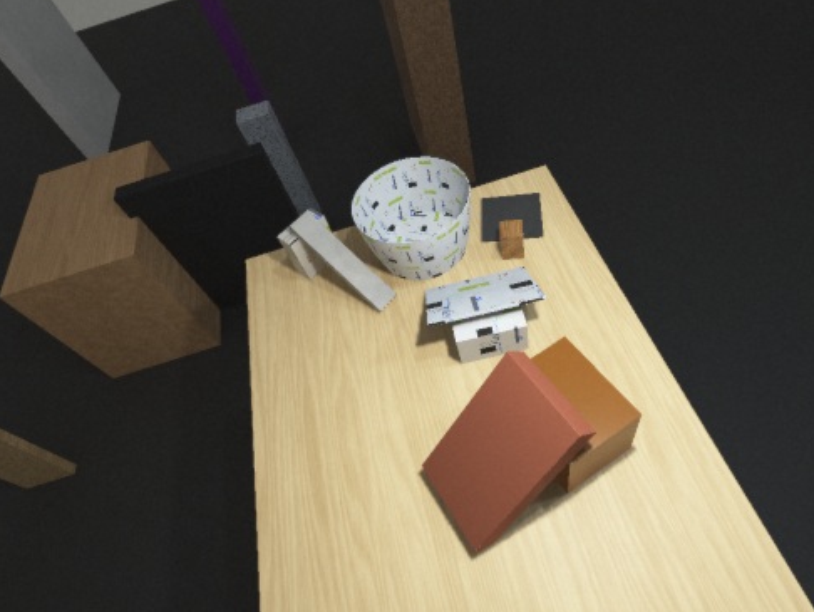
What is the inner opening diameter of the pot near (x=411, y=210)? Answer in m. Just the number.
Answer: 0.198
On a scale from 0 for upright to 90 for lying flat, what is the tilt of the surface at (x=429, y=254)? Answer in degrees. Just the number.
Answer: 8
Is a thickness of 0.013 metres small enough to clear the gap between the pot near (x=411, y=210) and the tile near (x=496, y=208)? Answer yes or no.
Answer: Yes.
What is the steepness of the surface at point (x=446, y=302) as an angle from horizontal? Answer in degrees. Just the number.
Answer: 34
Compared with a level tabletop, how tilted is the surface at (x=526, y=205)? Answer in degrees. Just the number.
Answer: 0
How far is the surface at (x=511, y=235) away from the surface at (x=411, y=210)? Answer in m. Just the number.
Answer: 0.229
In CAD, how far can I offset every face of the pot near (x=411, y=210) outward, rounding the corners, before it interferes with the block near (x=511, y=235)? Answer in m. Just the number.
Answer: 0.050
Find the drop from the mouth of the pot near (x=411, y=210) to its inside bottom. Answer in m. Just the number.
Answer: 0.117
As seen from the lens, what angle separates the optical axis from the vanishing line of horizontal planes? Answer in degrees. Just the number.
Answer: 53
